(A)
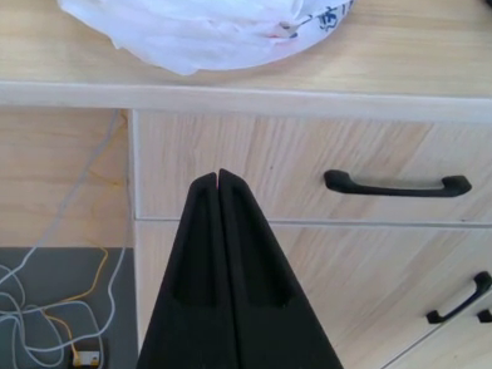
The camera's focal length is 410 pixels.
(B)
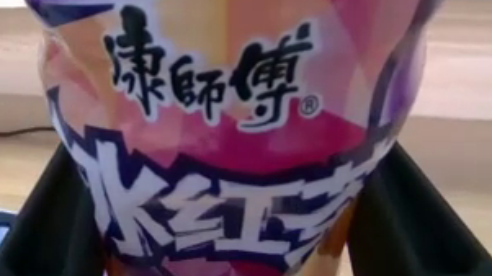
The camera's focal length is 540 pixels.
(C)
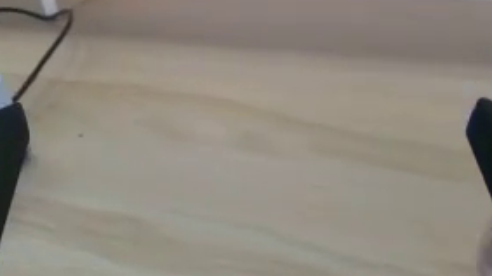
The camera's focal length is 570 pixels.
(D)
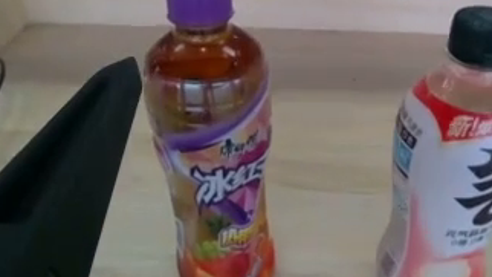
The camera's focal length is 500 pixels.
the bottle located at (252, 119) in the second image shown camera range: 7.0 cm
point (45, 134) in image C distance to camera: 43.3 cm
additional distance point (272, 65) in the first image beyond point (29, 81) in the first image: 6.3 cm
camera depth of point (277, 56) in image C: 50.3 cm
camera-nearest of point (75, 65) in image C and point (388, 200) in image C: point (388, 200) in image C
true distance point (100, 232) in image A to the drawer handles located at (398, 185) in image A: 94.3 cm
